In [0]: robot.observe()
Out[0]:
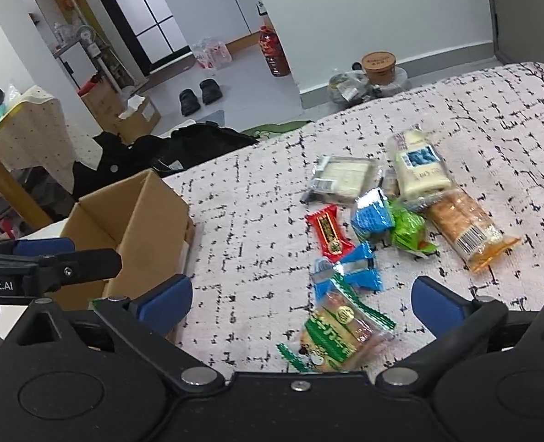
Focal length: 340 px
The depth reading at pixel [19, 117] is 0.988 metres.
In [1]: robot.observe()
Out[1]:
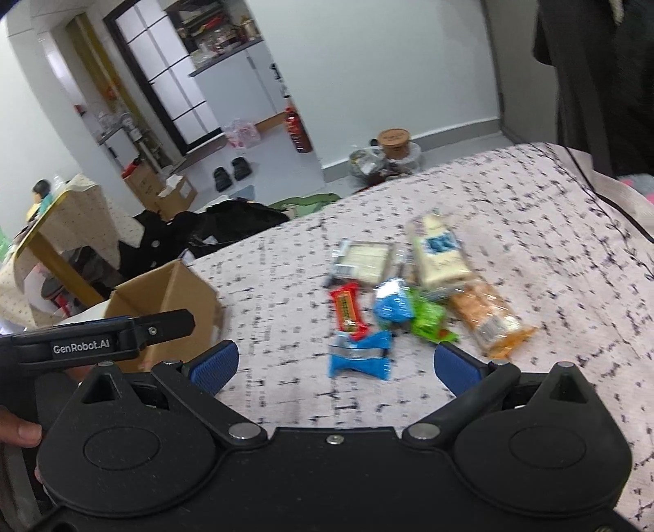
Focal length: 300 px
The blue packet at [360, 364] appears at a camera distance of 0.263 metres.
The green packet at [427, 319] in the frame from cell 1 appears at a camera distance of 0.248 metres.
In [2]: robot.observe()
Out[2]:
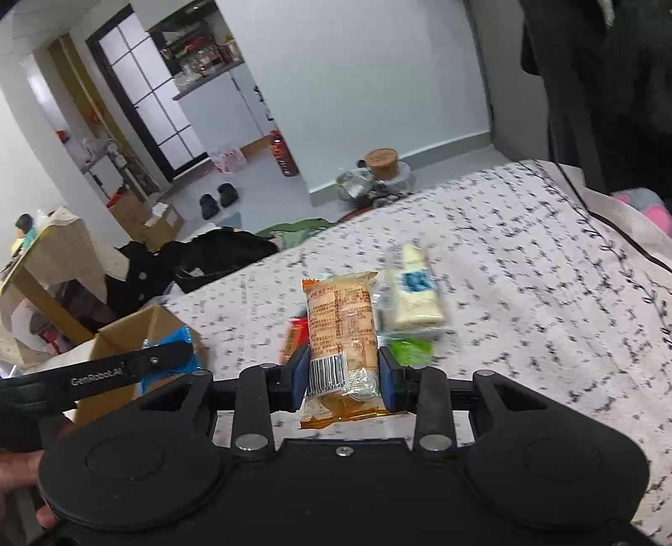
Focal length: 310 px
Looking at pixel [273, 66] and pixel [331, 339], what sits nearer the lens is pixel [331, 339].
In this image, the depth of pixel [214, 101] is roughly 2.010 metres.
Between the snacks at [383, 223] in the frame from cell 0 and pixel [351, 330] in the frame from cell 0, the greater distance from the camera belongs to the snacks at [383, 223] in the frame from cell 0.
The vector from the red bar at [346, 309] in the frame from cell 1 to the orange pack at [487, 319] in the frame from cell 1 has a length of 0.138 metres.
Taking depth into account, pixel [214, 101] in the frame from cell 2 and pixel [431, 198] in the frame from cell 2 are 2.321 metres apart.
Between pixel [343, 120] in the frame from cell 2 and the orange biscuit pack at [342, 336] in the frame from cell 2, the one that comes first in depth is the orange biscuit pack at [342, 336] in the frame from cell 2.
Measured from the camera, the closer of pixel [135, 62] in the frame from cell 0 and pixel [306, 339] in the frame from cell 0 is pixel [306, 339] in the frame from cell 0.
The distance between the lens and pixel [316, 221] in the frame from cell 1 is 0.436 metres.
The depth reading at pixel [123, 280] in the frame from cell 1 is 1.268 metres.
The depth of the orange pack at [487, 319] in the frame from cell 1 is 0.233 metres.
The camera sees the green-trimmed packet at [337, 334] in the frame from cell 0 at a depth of 0.232 metres.
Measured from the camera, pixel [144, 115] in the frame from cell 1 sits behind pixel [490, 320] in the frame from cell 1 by 2.186 metres.
